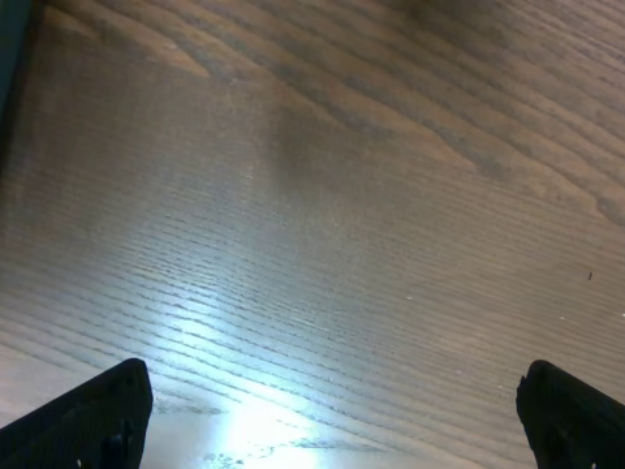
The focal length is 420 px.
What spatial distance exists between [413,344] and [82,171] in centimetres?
21.4

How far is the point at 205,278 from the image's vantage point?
0.245 metres

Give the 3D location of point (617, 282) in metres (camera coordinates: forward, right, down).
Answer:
(0.260, 0.196, 0.030)

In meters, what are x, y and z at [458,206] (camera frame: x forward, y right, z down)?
(0.248, 0.087, -0.017)

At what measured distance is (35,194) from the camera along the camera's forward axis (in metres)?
0.234

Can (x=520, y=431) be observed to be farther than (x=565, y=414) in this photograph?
Yes

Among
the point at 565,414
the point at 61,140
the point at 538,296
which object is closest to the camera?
the point at 565,414

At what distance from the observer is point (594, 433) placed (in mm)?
67

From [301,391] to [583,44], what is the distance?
0.875ft

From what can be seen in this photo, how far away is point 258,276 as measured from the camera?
246 mm

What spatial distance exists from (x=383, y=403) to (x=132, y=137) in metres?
0.214

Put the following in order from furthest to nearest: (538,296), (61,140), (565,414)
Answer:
(538,296) > (61,140) > (565,414)

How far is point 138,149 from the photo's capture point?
23.4 cm

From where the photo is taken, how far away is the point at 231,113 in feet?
0.770

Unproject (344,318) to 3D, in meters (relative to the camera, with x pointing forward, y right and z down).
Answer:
(0.252, 0.019, 0.050)

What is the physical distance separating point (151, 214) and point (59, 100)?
7.5 cm

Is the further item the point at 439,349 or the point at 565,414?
the point at 439,349

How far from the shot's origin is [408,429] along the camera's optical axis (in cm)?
26.4

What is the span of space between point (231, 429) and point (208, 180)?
149 mm

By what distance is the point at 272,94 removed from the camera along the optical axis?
23.5cm

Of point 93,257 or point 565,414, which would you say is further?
point 93,257

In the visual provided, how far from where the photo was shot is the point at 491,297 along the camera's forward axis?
0.840ft

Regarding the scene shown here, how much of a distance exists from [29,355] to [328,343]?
170 mm
